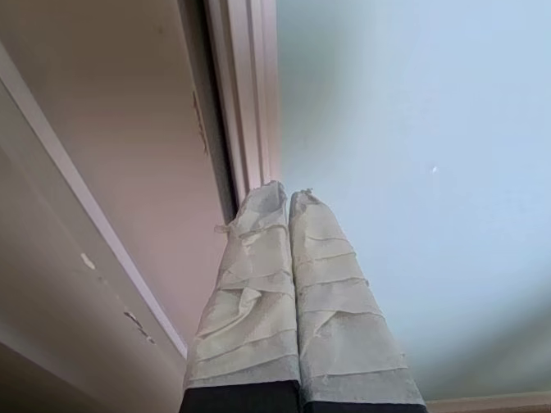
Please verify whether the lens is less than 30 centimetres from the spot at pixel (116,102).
Yes
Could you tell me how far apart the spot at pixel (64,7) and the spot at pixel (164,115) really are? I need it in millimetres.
49 millimetres
